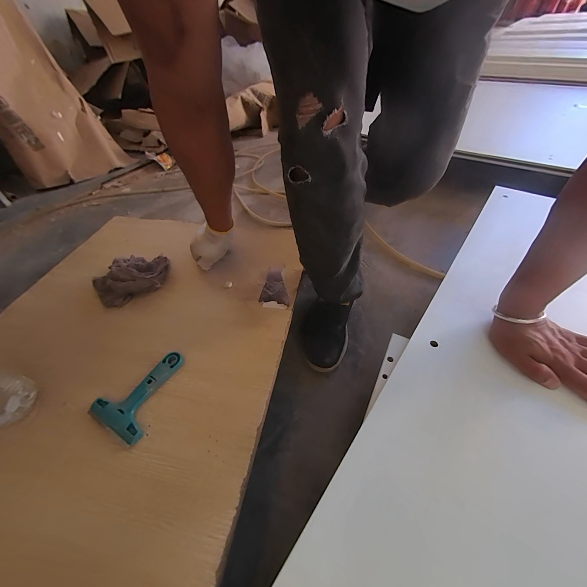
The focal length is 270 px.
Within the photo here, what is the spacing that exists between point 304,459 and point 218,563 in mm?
193

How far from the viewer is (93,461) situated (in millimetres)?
371

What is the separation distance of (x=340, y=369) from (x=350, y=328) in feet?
0.36

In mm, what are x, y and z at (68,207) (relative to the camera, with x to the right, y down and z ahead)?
(-865, -332, 1022)

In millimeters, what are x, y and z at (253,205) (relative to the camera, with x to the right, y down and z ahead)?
(-158, -346, 1048)

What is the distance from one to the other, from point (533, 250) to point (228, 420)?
19.34 inches

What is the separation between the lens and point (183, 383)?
1.432 feet

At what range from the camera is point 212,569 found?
0.29m

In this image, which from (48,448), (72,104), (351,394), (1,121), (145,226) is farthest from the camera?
(72,104)

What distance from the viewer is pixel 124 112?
1297mm

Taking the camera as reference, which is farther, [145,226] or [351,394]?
[145,226]

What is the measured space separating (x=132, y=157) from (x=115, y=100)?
0.853 feet

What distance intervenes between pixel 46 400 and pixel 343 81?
614mm

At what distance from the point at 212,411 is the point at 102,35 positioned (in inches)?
69.67

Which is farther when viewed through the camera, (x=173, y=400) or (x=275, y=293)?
(x=275, y=293)

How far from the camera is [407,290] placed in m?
0.71

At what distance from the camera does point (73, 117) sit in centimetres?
105.0

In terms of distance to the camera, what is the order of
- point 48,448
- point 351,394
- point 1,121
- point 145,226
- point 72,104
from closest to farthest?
point 48,448
point 351,394
point 145,226
point 1,121
point 72,104

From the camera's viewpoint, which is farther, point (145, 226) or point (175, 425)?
point (145, 226)

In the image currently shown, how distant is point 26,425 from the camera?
16.04 inches

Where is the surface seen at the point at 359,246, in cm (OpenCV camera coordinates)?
(12.6, -8.9, 50.4)

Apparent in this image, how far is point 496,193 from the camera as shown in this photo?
68.3 cm

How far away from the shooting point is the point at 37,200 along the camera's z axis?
3.219 feet
